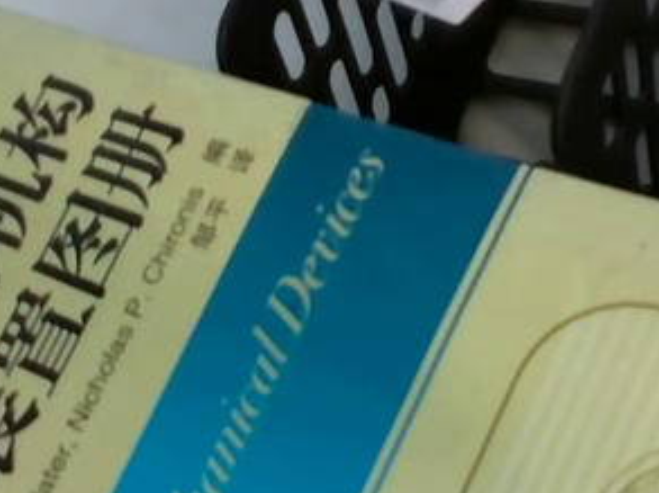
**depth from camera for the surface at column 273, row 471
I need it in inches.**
8.4 inches

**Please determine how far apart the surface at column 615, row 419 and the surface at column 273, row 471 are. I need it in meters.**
0.055 meters

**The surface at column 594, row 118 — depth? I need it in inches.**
10.5 inches

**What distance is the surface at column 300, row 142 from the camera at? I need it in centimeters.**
23.9 centimeters

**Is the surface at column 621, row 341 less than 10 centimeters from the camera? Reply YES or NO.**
NO

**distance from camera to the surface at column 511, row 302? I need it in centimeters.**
20.9 centimeters

